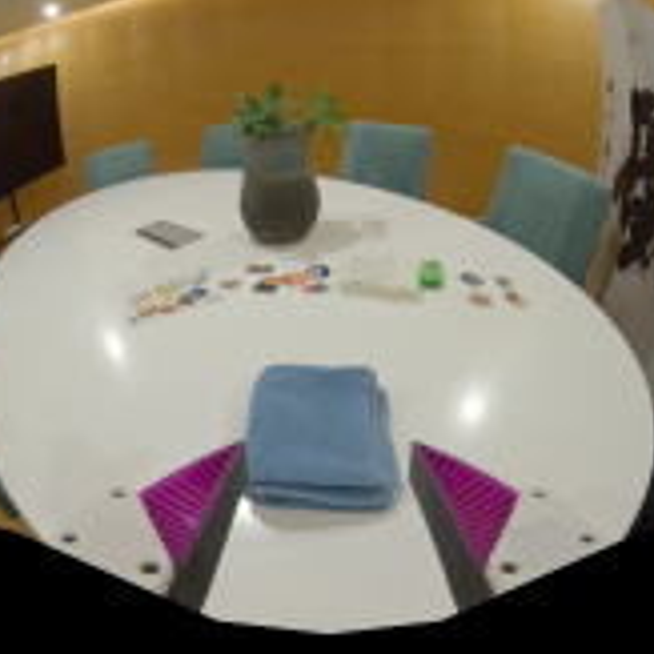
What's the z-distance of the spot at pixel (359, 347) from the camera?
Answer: Somewhere near 0.553 meters.
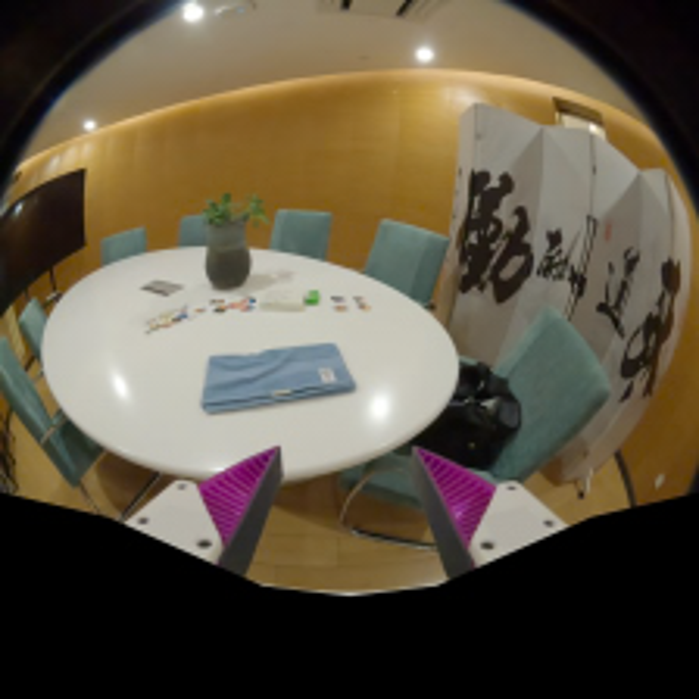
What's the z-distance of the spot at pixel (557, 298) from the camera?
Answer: Somewhere near 1.102 meters.
